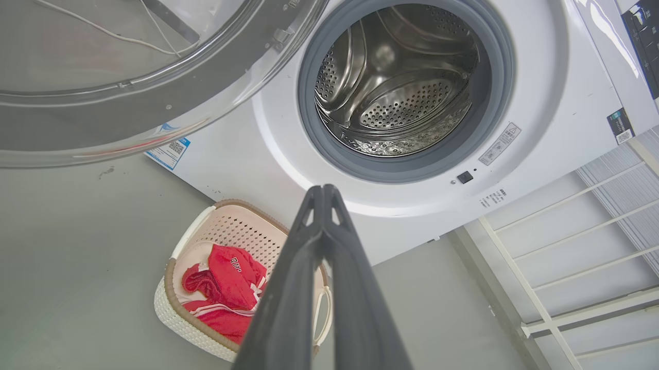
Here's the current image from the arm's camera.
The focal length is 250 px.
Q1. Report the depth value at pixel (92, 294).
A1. 15.7 inches

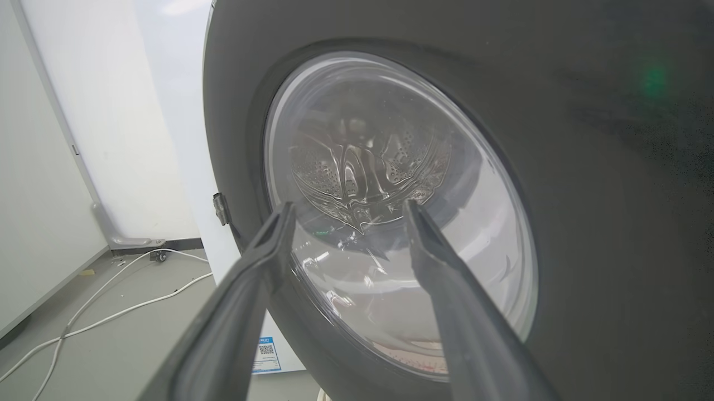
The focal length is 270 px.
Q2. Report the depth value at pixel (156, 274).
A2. 39.8 inches

